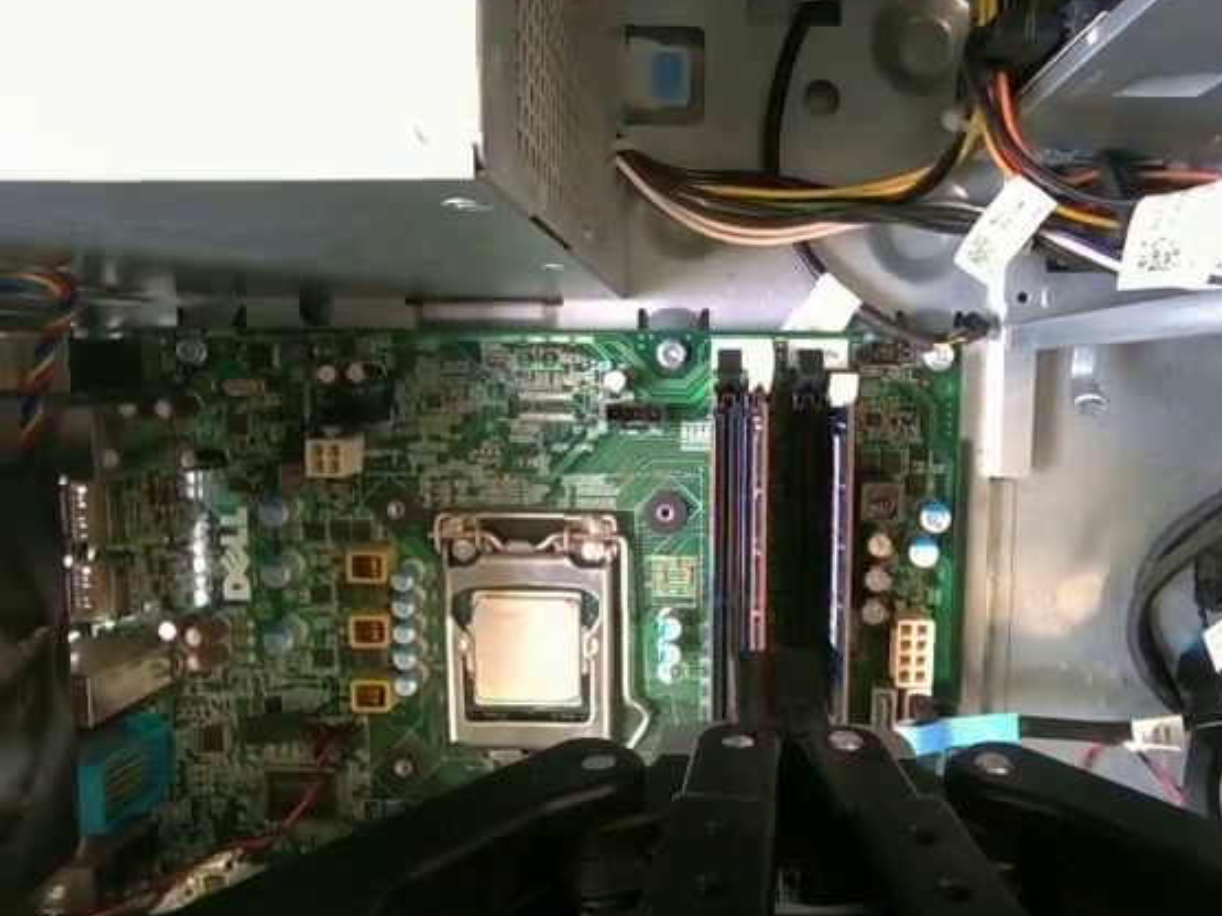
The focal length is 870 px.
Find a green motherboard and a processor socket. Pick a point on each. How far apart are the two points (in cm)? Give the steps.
Green motherboard: pixel (311, 503), depth ~ 24.3 cm
Processor socket: pixel (540, 674), depth ~ 24.1 cm
Difference across the image ~ 8.0 cm
Depth difference = 24.3 - 24.1 = 0.2 cm
Straight-line distance = sqrt(difference across the image**2 + depth difference**2) = sqrt(8.0**2 + 0.2**2) = 8.0 cm
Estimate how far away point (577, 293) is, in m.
0.23
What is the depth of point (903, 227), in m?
0.24
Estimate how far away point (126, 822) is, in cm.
24.1
